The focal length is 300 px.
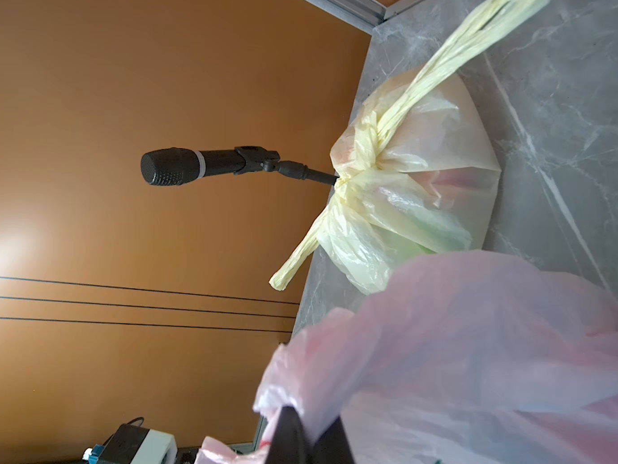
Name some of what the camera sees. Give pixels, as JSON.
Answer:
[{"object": "film", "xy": [493, 348]}]

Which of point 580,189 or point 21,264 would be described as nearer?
point 580,189

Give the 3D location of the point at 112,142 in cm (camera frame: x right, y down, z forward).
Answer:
(-35.5, -15.1, 54.0)

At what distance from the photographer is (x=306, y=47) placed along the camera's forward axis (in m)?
0.596

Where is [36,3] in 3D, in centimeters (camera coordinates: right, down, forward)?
(-42.1, -32.9, 45.2)

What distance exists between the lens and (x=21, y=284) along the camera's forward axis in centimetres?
55.7

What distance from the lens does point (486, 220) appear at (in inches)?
12.01

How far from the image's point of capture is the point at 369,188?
1.064 feet

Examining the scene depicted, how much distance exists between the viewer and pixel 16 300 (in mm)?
561

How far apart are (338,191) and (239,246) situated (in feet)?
1.299

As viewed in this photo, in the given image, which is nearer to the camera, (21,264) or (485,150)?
(485,150)

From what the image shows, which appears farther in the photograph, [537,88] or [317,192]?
[317,192]

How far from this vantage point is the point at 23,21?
0.453 meters

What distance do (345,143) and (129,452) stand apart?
1.071 ft

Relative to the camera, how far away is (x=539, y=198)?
270 mm

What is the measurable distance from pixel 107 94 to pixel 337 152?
44.3 centimetres

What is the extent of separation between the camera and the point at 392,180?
0.321 m

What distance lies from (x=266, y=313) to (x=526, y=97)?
0.624m
